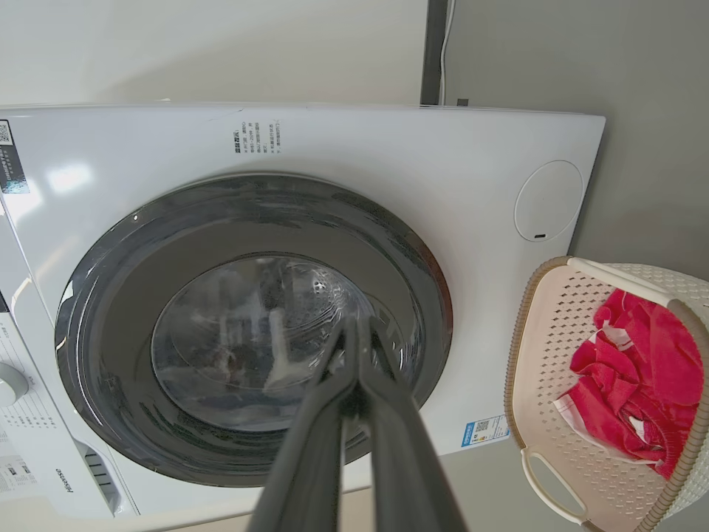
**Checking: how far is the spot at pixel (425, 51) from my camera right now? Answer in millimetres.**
889 millimetres

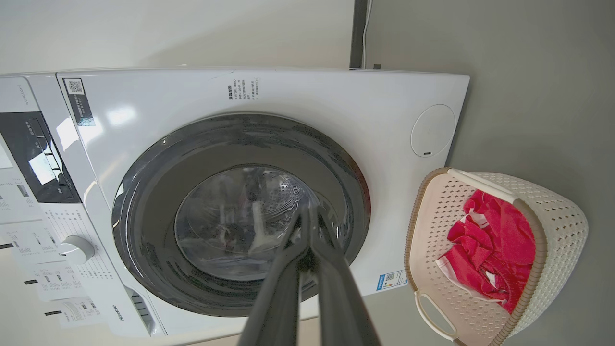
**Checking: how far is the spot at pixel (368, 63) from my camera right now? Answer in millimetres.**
870 millimetres

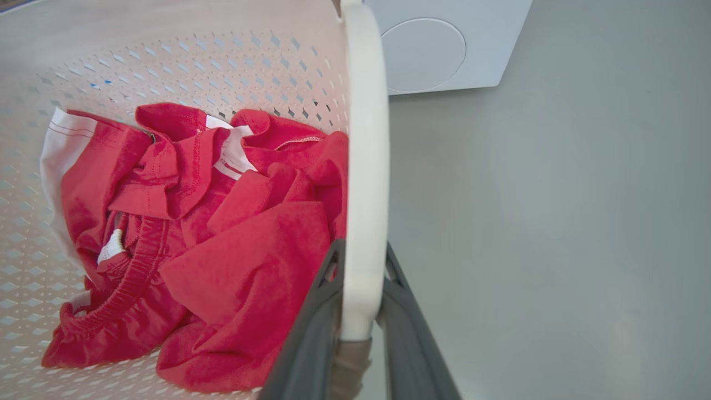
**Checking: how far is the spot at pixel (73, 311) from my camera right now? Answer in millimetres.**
168 millimetres

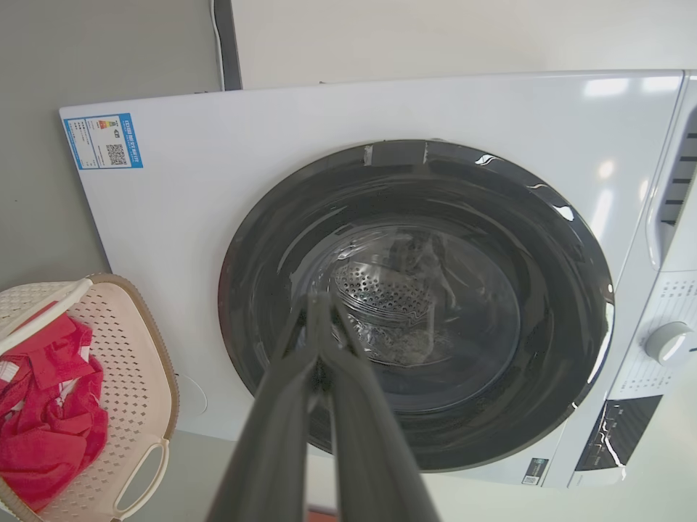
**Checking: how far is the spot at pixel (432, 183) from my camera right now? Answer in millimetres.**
428 millimetres

